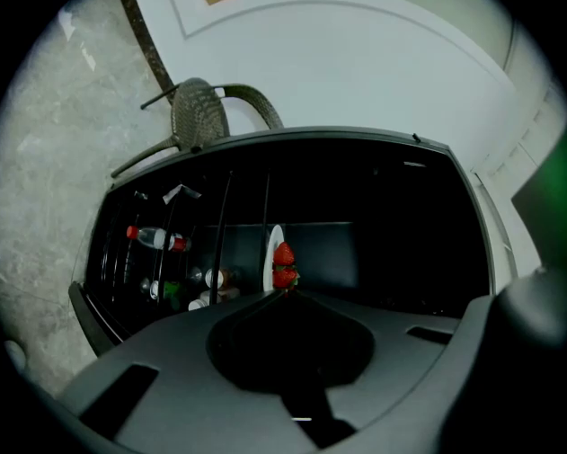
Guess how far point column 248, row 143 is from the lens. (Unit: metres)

Roughly 0.187 m.

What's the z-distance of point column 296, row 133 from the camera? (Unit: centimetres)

Approximately 18.0 cm.

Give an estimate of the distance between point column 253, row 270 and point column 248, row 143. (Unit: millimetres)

About 367 mm, straight-line.

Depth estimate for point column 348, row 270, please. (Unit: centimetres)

Estimated at 39.1 cm.

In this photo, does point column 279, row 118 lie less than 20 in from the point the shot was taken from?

no

